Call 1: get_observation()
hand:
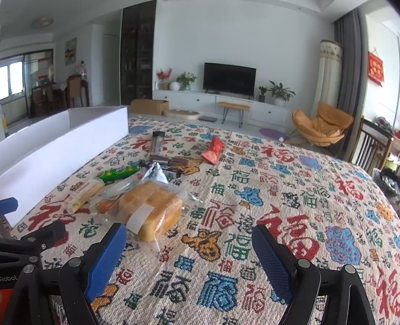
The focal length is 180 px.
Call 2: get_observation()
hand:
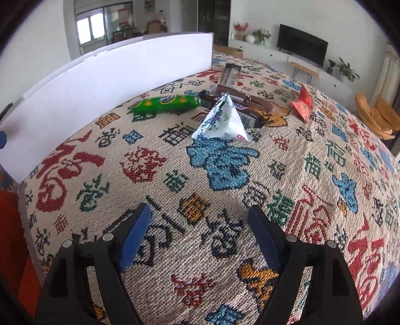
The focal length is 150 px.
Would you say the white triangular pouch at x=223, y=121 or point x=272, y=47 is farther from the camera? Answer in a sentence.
It's point x=272, y=47.

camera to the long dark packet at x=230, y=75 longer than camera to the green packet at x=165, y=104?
Yes

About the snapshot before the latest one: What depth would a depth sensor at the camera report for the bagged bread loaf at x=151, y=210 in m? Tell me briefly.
Somewhere near 0.213m.

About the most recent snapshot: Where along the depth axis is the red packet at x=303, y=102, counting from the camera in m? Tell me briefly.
0.203m from the camera.

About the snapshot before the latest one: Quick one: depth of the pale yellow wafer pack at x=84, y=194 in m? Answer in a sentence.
I'd estimate 0.273m.

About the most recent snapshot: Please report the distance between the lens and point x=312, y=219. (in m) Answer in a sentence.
I'd say 0.108m.

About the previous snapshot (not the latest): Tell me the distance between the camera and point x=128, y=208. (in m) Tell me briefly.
Close to 0.219m.

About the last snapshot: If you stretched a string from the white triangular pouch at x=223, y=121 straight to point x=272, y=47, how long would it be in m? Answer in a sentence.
That's roughly 2.950m.

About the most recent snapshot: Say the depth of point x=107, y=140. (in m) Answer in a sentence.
It's 0.171m away.

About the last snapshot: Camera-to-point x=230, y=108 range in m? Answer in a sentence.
The depth is 0.143m.

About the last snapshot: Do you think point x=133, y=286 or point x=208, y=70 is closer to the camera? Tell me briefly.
Point x=133, y=286, by the look of it.

